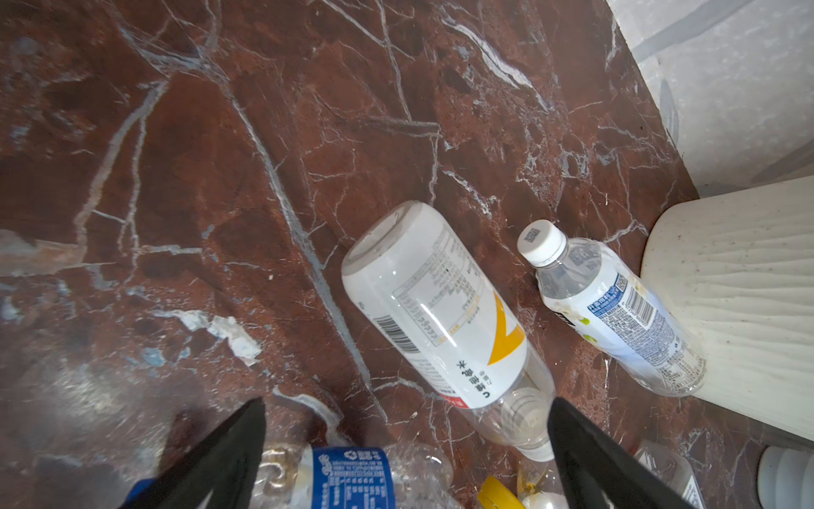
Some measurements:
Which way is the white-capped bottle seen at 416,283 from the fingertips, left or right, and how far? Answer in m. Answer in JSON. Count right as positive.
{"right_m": 0.007}
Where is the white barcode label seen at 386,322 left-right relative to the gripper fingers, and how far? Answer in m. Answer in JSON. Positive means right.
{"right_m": -0.008}
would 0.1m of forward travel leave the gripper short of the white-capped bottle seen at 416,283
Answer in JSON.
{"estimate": false}
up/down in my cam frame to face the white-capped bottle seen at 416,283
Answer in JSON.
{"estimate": "up"}
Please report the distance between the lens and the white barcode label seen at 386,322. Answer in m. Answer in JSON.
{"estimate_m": 0.144}
